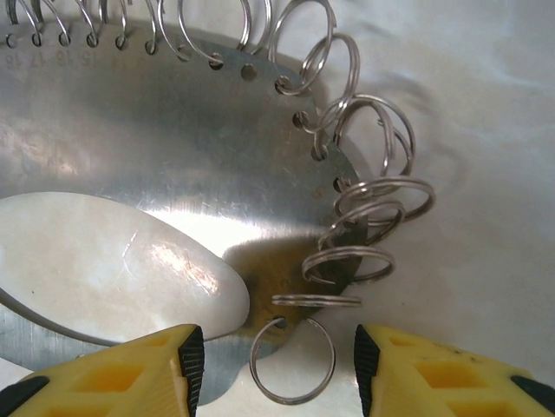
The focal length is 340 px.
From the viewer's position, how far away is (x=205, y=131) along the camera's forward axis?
9.8 centimetres

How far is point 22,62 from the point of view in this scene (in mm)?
111

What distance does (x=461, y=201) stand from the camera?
0.277 feet

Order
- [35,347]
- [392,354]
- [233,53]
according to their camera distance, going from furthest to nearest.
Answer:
[35,347], [233,53], [392,354]

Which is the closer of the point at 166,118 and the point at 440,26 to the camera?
the point at 440,26

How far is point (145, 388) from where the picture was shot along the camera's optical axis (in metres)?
0.061

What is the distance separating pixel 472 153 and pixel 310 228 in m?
0.045

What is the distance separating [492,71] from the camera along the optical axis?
0.260 feet

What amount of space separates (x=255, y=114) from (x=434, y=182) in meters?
0.050

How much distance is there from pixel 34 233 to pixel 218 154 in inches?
2.99

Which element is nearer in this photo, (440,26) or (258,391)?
(440,26)

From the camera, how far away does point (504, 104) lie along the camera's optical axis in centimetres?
8.0

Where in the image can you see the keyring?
[215, 61]

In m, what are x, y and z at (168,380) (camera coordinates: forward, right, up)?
(0.070, -0.022, -0.034)

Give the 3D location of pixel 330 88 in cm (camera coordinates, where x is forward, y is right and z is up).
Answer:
(8.9, 1.4, 3.2)

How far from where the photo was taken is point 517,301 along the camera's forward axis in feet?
0.277

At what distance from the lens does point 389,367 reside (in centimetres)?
6.8

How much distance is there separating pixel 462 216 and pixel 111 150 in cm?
10.3
